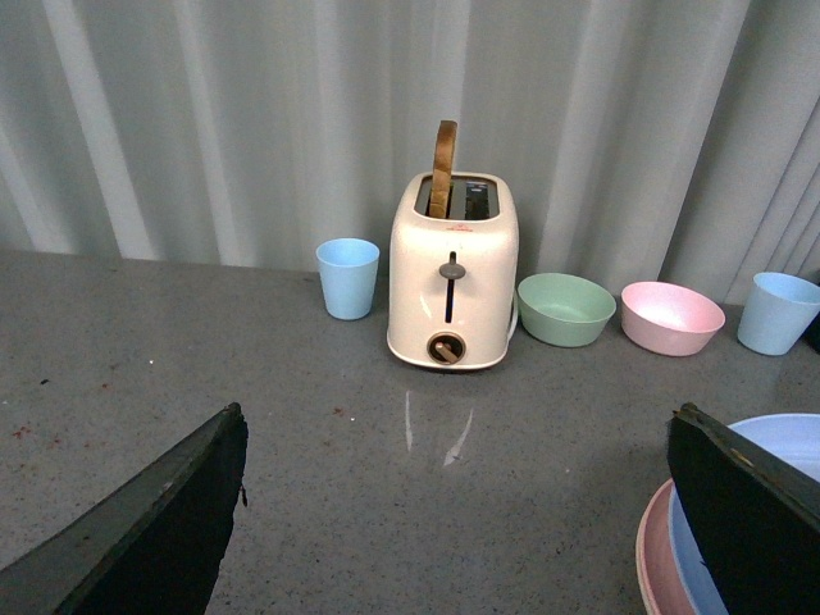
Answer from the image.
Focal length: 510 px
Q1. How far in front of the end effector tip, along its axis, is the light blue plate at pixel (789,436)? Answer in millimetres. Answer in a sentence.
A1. Counting only the direction the gripper points, the light blue plate at pixel (789,436) is ahead of the jaw tips by 181mm.

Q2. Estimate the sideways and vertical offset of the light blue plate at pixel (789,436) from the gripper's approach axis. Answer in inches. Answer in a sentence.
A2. In the gripper frame, pointing the fingers straight at the light blue plate at pixel (789,436) calls for a shift of 9.9in to the right and 6.9in down.

